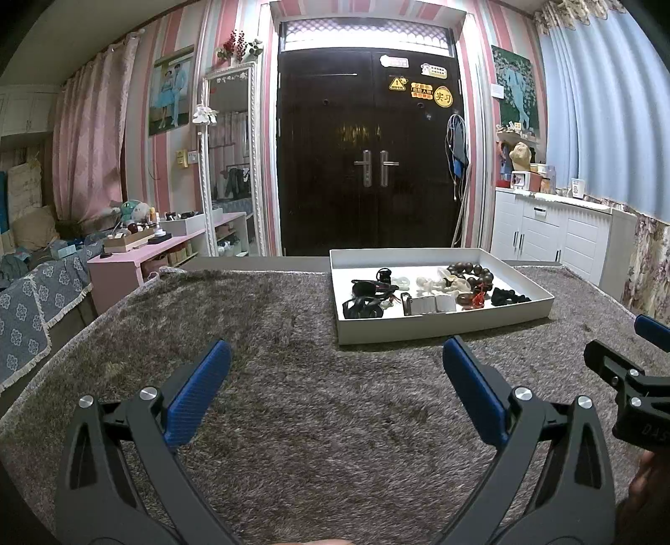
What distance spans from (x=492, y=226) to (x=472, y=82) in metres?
1.116

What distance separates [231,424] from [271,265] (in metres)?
0.382

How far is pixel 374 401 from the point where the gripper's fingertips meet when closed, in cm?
11.1

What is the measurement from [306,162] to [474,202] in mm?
1293

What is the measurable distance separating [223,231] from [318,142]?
108.4 cm

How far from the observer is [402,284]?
1.364ft

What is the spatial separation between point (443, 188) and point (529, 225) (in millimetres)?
799

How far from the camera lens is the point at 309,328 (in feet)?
1.018

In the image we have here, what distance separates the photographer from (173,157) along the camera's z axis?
1.489m

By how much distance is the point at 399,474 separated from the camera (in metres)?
0.130

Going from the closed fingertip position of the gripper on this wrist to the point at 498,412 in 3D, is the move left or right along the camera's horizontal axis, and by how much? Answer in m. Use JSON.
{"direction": "right", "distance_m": 0.049}

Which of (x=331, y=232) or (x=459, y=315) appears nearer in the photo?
(x=459, y=315)

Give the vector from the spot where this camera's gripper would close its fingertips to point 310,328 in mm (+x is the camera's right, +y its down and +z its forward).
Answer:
(-29, 40, 180)

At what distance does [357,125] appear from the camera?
1.691 meters

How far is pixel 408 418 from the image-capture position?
0.585 feet

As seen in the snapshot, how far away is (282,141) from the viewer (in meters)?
1.751

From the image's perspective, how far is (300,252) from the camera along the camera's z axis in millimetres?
2038

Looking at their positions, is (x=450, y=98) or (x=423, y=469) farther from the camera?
(x=450, y=98)

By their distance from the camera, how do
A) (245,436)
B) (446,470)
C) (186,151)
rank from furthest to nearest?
(186,151), (245,436), (446,470)

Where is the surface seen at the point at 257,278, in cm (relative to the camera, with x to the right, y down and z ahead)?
(-13.9, 2.1, 45.0)

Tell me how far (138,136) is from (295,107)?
1.308 m

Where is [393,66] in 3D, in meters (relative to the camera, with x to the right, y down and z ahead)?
(0.449, -1.532, 1.507)

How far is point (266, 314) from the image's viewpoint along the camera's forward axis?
0.338m

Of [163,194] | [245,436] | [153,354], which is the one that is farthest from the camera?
[163,194]

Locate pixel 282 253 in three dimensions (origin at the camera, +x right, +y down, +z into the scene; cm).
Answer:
(-41.6, -11.3, 201.4)

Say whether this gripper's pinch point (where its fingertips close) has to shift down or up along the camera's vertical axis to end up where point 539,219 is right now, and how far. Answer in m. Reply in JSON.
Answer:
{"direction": "up", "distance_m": 0.288}

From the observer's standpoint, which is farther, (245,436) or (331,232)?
(331,232)
